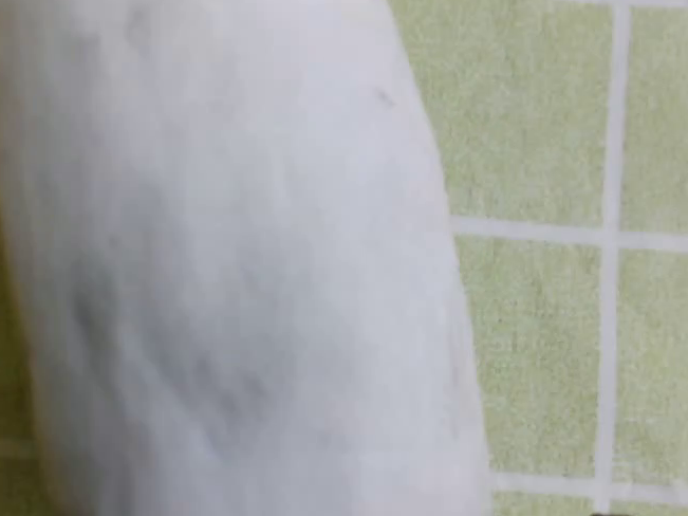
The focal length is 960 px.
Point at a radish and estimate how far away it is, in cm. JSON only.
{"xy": [238, 291], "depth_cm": 9.4}
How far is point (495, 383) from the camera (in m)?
0.154
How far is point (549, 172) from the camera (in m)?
0.158
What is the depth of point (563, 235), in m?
0.157
